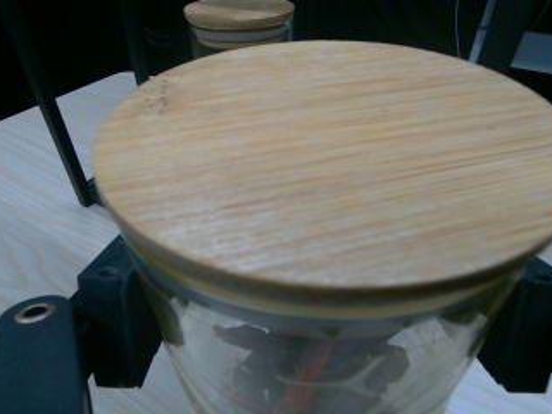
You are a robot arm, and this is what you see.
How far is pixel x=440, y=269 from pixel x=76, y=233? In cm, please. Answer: 34.2 cm or so.
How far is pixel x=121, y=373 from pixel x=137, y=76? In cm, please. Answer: 34.2 cm or so.
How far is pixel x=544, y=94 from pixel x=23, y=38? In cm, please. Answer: 230.6 cm or so.
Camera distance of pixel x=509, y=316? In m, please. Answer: Its depth is about 0.071 m.
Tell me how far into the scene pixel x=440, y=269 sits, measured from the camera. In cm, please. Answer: Around 4.0 cm.
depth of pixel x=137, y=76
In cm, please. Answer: The depth is 35.7 cm.
